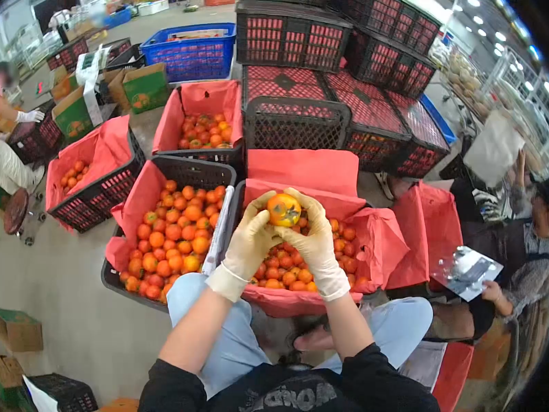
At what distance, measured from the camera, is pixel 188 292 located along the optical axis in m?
0.34

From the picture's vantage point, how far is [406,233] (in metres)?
0.82

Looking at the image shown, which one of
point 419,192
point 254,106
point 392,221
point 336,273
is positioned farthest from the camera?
point 419,192

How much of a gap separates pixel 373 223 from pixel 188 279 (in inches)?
23.30

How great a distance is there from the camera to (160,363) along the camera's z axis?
0.25m

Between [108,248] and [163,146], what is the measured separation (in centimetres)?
44.7

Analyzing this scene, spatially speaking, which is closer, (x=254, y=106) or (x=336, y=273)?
(x=336, y=273)

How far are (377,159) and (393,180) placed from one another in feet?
1.30

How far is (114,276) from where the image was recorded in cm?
50.1

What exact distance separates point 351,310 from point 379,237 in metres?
0.37

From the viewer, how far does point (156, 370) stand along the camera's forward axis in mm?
234

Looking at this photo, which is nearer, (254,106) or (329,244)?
(329,244)

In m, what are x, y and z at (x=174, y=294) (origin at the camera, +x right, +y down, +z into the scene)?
(-0.191, 0.173, 0.353)

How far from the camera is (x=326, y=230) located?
1.150 ft

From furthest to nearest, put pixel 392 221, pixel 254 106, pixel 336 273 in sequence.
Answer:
pixel 392 221, pixel 254 106, pixel 336 273

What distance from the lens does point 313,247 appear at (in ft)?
1.13

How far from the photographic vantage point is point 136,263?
568 millimetres

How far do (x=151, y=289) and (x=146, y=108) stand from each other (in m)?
1.19

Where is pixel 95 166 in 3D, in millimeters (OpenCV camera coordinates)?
(-800, -190, 689)

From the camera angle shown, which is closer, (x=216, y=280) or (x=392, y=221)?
(x=216, y=280)

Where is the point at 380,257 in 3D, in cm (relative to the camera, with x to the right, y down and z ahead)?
(34.8, 16.2, 61.6)

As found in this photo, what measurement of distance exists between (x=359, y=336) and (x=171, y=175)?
0.81 meters

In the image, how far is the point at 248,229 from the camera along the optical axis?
0.31 meters
